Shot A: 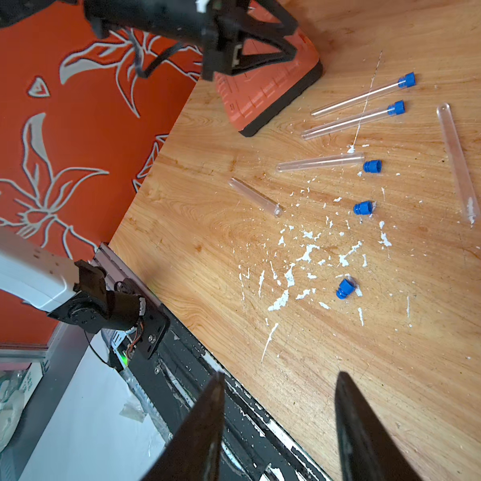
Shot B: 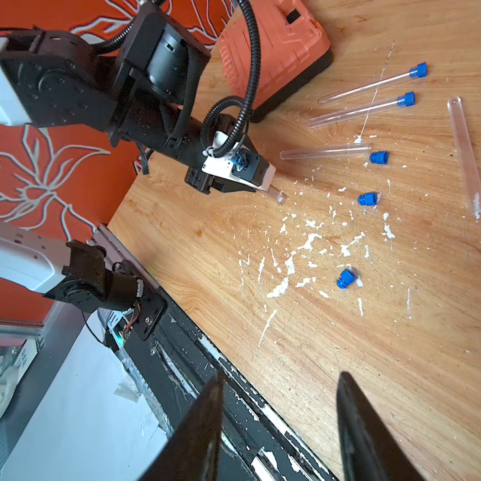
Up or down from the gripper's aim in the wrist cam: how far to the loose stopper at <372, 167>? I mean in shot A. up by 0.4 cm
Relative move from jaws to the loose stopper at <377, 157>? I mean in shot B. right by 12.4 cm, up by 1.5 cm, forward by 29.4 cm
